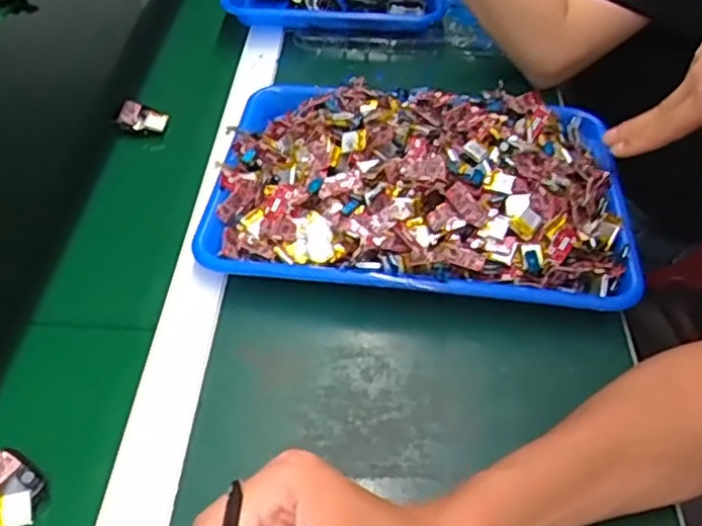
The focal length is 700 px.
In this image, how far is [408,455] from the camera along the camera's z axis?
1.425 ft

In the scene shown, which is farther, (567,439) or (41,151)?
(41,151)

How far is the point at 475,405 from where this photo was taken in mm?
464

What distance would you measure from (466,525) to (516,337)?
7.55 inches

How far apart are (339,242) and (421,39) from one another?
14.18 inches

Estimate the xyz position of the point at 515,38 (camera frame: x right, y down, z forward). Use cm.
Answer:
(17.2, -23.5, 73.4)

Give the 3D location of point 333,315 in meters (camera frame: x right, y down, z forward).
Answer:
(-0.013, 0.038, 0.518)

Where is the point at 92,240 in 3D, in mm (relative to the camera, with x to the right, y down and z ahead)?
(-226, -20, 614)

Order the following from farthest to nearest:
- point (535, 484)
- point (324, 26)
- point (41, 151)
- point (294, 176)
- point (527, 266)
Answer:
point (41, 151), point (324, 26), point (294, 176), point (527, 266), point (535, 484)

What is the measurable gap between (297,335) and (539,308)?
175 millimetres

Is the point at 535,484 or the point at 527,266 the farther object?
the point at 527,266

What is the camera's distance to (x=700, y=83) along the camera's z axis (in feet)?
1.619

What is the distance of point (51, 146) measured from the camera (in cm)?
207.7

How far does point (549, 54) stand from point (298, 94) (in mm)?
278

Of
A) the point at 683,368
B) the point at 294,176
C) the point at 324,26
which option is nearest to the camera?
the point at 683,368

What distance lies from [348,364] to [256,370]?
0.064 metres

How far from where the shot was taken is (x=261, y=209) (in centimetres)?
53.5

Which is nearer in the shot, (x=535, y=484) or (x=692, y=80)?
(x=535, y=484)

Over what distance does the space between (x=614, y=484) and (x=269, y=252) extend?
277 millimetres

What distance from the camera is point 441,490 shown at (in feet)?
1.382

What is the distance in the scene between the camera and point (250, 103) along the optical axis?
662mm

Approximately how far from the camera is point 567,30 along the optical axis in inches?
27.57

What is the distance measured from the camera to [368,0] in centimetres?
78.1
